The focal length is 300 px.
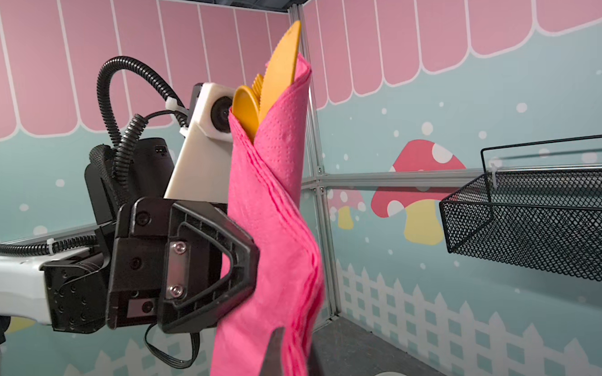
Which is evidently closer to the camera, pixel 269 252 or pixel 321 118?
pixel 269 252

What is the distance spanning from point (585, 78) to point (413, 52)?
311 millimetres

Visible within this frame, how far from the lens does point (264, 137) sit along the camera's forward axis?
12.5cm

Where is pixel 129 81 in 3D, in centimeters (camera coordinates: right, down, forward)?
(-42.3, -24.6, 72.2)

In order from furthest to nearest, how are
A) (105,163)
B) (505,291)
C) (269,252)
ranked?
(505,291) > (105,163) > (269,252)

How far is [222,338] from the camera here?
0.435 ft

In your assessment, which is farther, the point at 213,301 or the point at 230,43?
the point at 230,43

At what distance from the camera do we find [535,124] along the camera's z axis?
1.708 ft

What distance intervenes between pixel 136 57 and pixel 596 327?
1038 millimetres

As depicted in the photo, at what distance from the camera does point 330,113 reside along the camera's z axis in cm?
94.1

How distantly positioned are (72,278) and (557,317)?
2.332ft

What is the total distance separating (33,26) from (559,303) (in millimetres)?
1134

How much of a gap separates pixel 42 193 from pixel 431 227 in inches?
33.98

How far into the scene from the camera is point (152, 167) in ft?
0.79

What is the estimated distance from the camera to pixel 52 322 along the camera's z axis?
0.25m

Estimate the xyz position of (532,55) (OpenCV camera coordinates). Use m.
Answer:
(0.385, -0.208, 0.508)

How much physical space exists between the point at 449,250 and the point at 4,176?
0.85 metres

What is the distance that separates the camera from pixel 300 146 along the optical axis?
12.4 centimetres

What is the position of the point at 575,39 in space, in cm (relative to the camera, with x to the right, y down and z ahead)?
(41.5, -21.1, 46.3)

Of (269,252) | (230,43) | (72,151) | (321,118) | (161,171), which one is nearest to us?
(269,252)

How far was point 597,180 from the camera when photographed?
0.45m

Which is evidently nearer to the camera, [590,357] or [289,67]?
[289,67]

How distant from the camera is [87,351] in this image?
681 millimetres
